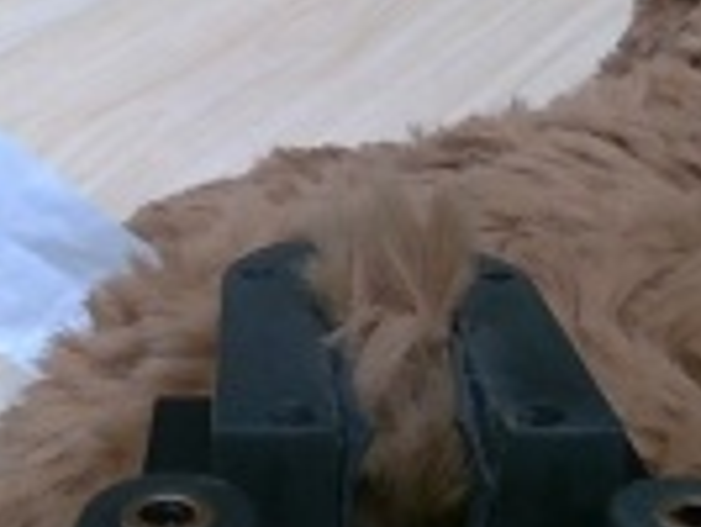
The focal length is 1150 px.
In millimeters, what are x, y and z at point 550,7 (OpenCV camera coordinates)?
(58, -75, 344)

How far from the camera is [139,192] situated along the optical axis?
29.0 centimetres

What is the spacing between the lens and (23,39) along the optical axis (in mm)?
323

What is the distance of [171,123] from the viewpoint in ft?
1.00

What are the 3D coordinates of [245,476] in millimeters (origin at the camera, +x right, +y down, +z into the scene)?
(-8, 15, 81)

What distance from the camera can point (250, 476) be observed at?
0.264 feet

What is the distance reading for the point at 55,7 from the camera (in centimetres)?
33.2

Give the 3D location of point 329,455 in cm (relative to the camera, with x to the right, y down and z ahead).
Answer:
(-0.2, 1.4, 8.1)

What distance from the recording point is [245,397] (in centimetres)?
8.4

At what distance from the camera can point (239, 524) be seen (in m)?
0.07

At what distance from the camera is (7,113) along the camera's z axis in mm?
305

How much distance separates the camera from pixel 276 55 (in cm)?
32.5
